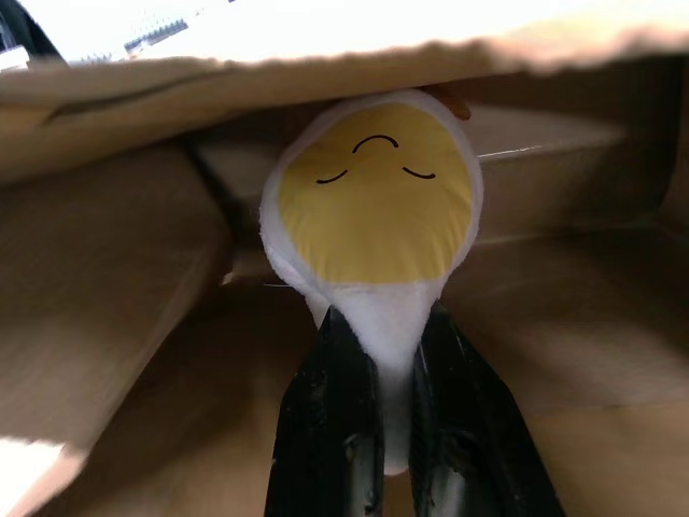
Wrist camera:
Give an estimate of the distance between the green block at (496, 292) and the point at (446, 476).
Green block not found.
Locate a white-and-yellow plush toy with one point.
(374, 199)
